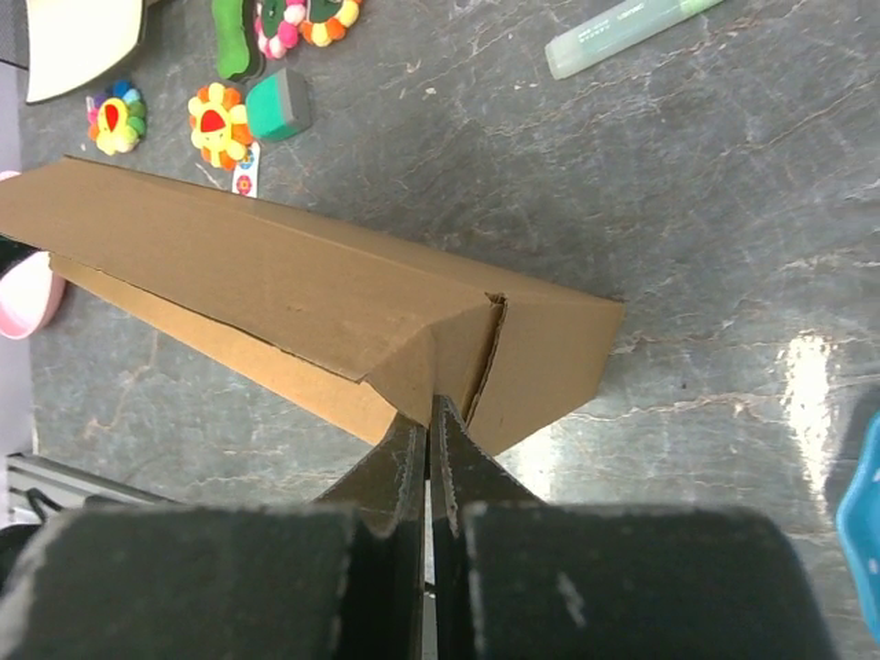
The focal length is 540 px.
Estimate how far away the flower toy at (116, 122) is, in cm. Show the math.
True size ≈ 7.0 cm
Edge pixels: (116, 83), (116, 153)
Size in pixels = 153 - 83 = 70 px
Depth = focal length × true size / size in pixels = 540 × 7.0 / 70 = 54.0 cm
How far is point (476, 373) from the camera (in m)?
0.16
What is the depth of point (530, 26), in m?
0.33
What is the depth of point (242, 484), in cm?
48.8
